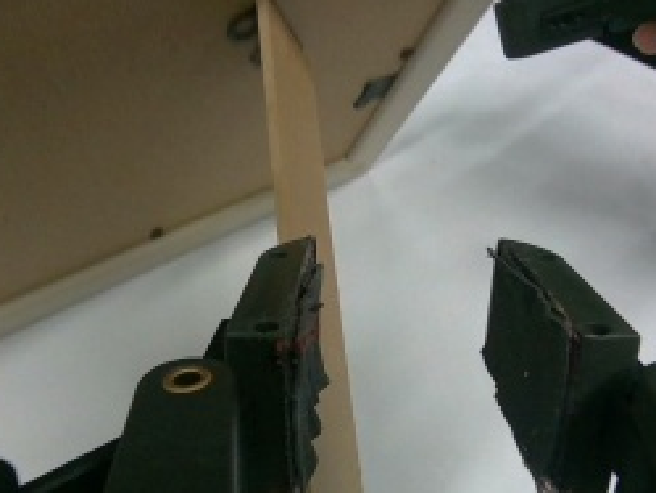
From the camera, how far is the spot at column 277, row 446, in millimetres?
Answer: 76 mm
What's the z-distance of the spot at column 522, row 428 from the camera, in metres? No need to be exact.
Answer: 0.09 m
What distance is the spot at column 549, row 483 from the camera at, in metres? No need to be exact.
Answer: 0.08 m
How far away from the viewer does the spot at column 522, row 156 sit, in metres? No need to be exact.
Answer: 0.33 m
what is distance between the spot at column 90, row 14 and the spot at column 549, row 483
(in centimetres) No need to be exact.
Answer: 12 cm
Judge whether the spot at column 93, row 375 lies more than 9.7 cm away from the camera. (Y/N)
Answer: Y
